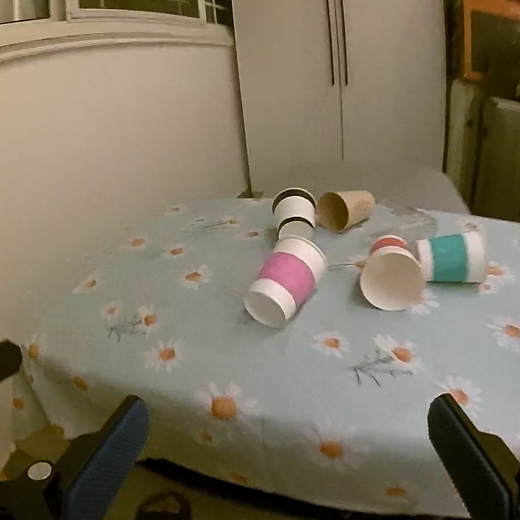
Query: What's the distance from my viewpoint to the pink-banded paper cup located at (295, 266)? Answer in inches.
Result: 14.9 inches
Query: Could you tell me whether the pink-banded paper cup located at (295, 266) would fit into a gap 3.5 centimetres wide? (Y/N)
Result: N
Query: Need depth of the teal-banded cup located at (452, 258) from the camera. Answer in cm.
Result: 39.4 centimetres
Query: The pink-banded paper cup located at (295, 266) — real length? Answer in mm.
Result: 109 millimetres
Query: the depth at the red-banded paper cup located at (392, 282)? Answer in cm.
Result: 38.0 centimetres
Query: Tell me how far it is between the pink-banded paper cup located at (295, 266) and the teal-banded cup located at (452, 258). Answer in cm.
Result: 19.8 centimetres
